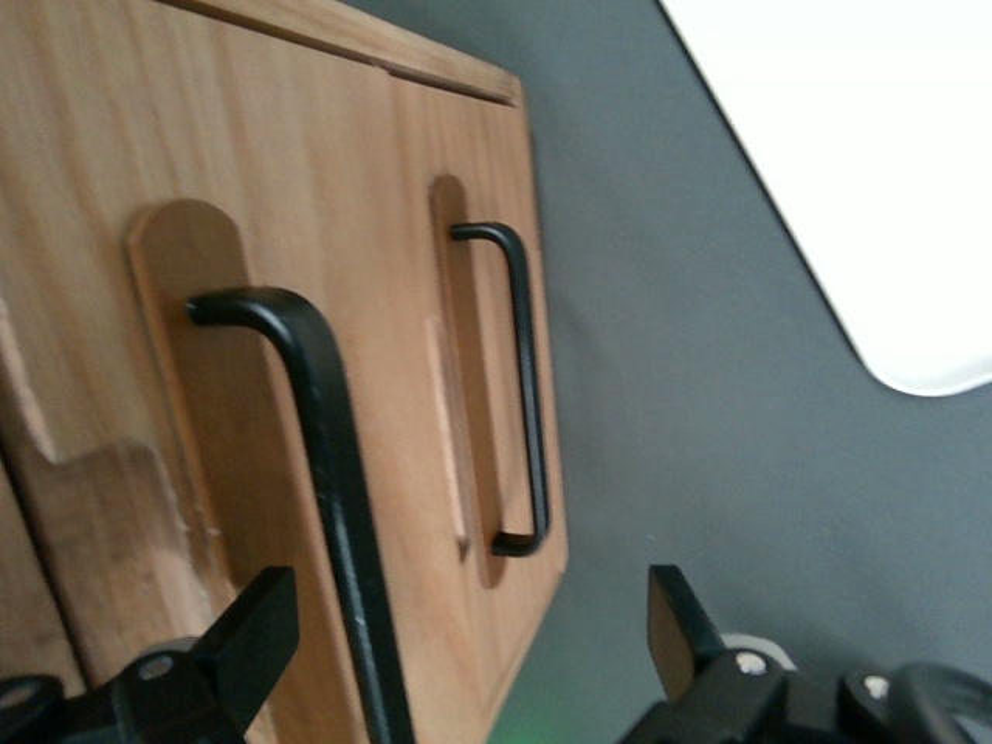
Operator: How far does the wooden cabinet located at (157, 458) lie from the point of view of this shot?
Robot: 0.136 meters
